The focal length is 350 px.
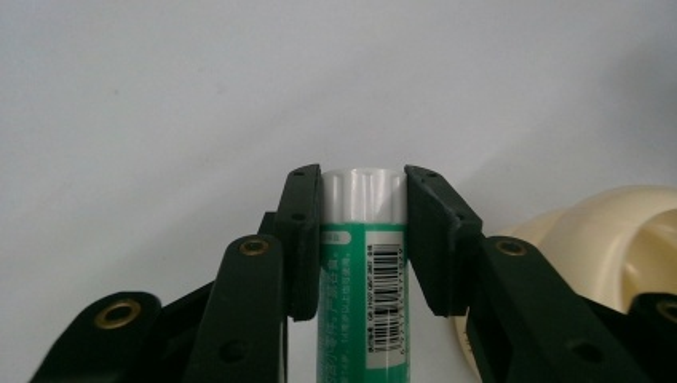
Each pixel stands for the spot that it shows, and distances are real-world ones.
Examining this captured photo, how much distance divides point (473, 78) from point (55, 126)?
0.906 ft

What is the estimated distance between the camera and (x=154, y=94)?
0.717 ft

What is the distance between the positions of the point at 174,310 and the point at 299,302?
0.084 ft

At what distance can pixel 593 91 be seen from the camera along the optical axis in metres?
0.267

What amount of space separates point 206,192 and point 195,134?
3.9 cm

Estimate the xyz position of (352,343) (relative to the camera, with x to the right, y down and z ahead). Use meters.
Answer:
(0.003, 0.035, 0.079)

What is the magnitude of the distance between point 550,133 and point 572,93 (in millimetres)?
44

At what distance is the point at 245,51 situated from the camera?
0.776 feet

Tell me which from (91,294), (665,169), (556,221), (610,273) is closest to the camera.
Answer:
(610,273)

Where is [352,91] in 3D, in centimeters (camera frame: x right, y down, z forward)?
(0.9, -6.9, 23.8)

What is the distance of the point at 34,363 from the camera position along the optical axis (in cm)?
16.7

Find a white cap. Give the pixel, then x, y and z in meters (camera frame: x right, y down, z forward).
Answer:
(364, 197), at (0.007, 0.001, 0.089)

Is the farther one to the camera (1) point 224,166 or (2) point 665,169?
(2) point 665,169

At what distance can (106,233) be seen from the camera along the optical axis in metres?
0.189

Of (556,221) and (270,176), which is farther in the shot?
(270,176)

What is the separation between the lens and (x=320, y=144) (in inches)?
8.75

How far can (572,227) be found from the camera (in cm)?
12.8

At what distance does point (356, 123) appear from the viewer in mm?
230
